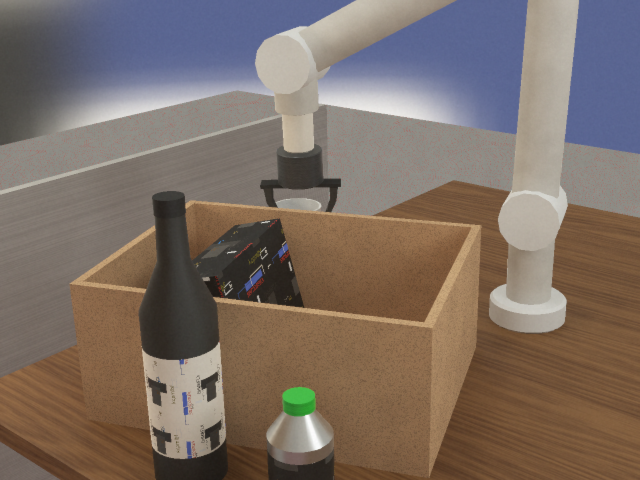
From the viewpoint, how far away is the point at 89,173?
1.61 m

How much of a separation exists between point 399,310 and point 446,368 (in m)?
0.23

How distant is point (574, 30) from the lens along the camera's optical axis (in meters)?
1.11

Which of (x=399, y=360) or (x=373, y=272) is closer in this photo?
(x=399, y=360)

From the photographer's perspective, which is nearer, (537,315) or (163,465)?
(163,465)

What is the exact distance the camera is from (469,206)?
5.675ft

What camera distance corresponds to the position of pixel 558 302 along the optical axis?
4.048 ft

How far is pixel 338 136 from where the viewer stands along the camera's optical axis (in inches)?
233.27

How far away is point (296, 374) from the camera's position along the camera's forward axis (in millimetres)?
934

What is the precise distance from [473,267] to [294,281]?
23.3 cm

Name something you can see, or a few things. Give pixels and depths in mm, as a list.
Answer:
- bottle (181, 356): 859 mm

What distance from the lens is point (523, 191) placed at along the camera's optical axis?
117.6 centimetres

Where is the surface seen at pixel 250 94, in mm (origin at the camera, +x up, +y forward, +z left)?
(1164, 7261, 556)

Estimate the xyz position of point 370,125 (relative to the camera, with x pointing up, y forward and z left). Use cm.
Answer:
(78.1, 619.0, -34.4)

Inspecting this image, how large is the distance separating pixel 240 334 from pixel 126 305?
0.13 meters

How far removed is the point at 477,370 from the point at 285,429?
38.6cm

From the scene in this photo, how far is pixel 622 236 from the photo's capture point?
1.56 metres

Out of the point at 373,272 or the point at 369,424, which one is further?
the point at 373,272
